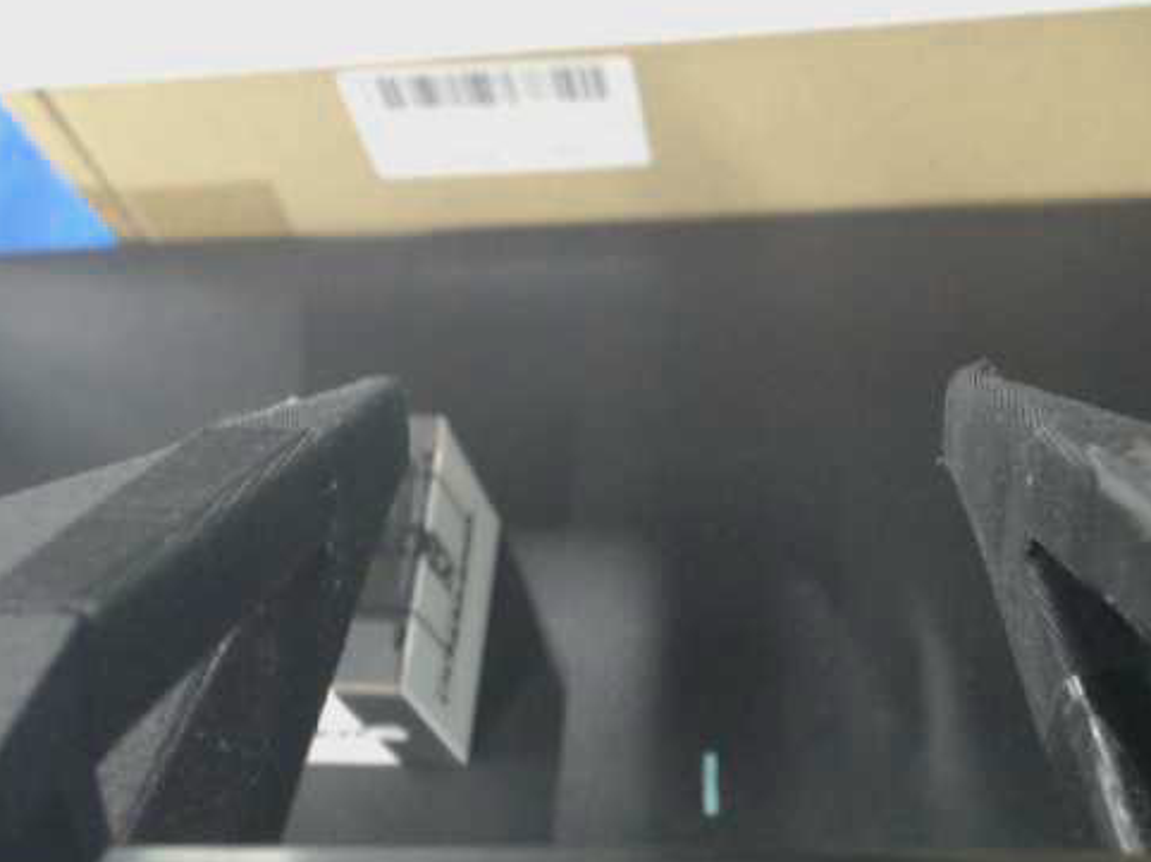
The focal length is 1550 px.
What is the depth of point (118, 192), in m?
0.403
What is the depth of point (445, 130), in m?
0.375
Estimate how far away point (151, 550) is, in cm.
9.9
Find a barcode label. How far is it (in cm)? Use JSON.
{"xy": [531, 113], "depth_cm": 36.9}
